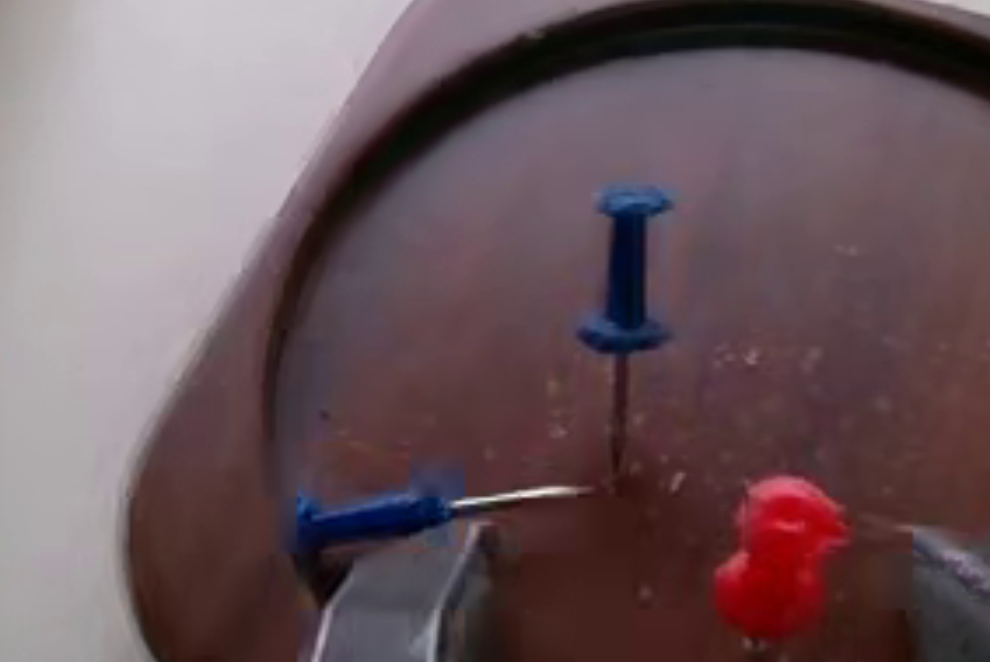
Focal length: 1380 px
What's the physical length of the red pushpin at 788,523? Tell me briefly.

1.3 cm.

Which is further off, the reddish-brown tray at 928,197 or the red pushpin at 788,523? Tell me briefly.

That would be the reddish-brown tray.

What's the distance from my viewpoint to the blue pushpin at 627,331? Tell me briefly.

About 11.9 cm.

